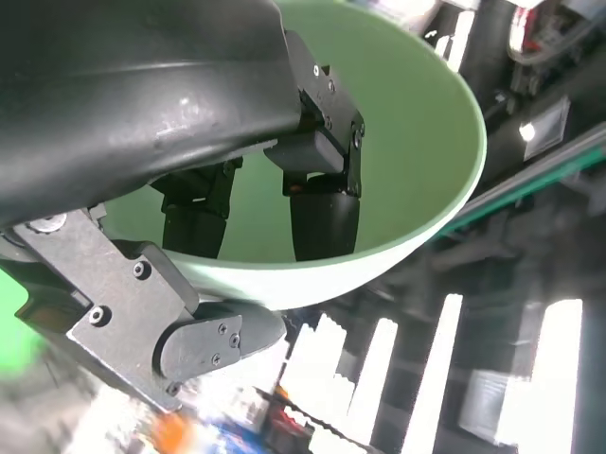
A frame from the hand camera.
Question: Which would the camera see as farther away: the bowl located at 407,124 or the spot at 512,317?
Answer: the spot at 512,317

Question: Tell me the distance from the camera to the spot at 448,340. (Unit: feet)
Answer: 12.7 feet

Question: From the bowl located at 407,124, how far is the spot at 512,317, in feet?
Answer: 12.0 feet

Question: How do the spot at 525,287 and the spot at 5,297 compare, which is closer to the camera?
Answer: the spot at 5,297

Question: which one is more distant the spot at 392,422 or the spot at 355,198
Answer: the spot at 392,422

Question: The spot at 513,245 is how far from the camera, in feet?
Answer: 11.8 feet

